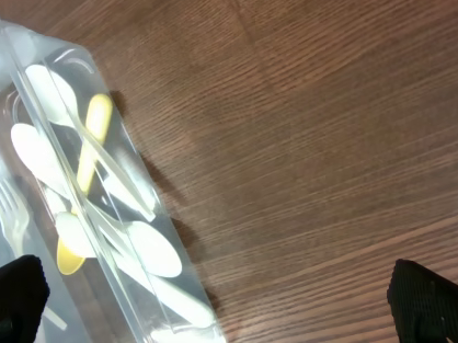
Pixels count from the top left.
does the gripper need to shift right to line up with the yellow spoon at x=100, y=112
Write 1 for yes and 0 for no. 0
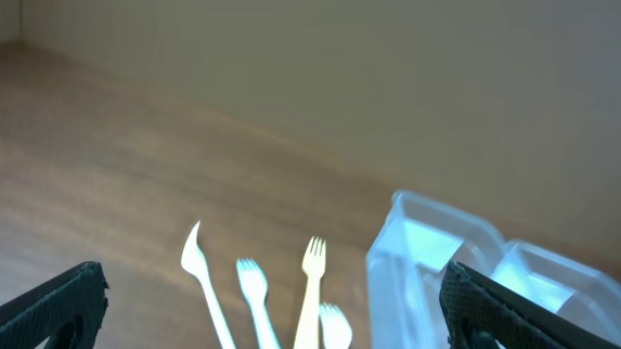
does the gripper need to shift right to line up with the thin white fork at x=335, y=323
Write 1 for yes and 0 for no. 1
